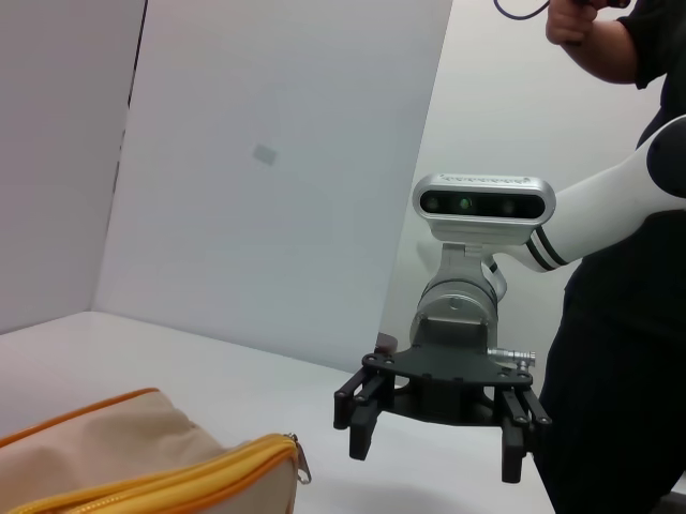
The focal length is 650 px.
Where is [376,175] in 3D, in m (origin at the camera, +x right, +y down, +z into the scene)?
(0.054, -0.113, 0.866)

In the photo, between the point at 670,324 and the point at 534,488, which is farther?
the point at 670,324

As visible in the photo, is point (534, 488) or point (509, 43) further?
point (509, 43)

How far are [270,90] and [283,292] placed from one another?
0.27 m

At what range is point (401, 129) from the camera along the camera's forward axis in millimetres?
856

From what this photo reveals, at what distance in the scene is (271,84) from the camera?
875 millimetres

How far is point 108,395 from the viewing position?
63.9cm

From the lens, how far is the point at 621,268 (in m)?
0.85

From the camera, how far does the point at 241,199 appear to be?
89.5 centimetres

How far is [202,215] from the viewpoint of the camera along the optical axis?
2.968 ft

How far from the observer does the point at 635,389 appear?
0.83 m

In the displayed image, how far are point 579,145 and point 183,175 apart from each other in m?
1.15

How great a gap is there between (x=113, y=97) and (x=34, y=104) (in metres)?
0.16

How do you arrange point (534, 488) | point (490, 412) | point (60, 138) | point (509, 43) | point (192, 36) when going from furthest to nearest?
point (509, 43) > point (192, 36) > point (60, 138) > point (534, 488) > point (490, 412)

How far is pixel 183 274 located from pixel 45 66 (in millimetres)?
320

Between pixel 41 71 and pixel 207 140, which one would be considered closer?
pixel 41 71

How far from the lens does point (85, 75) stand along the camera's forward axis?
31.42 inches

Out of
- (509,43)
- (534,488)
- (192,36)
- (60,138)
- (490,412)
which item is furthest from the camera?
(509,43)

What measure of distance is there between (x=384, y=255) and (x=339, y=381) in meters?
0.18

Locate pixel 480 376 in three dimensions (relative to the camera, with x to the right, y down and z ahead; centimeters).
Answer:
(8.4, 6.7, 37.8)

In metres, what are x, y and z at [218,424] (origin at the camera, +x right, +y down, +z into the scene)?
(-0.112, 0.157, 0.625)

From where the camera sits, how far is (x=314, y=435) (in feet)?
2.13

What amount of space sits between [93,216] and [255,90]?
0.905 feet
